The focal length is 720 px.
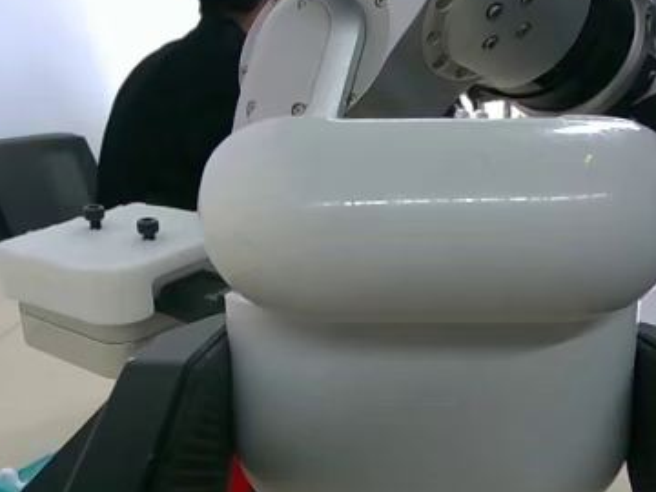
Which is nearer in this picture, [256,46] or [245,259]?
[245,259]

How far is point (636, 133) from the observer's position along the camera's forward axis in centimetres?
7.7

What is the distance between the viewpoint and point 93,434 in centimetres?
6.8

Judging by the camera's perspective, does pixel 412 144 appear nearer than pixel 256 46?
Yes

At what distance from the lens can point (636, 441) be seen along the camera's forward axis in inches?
3.35

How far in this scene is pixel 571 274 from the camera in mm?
73

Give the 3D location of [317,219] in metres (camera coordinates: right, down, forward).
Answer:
(-0.001, -0.003, 0.074)

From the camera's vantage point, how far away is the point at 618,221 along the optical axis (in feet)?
0.236

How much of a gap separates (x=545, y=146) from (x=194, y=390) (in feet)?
0.148

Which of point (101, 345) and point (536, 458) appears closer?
point (536, 458)

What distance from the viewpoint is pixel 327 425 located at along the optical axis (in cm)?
8.3

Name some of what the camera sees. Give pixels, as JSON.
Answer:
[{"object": "seated person", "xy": [208, 57]}]

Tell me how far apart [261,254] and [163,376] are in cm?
1.7

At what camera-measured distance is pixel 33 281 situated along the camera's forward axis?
0.217 m

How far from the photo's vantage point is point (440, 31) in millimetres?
223

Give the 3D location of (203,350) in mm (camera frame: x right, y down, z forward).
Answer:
(-14, 12, 81)

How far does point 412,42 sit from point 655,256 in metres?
0.159
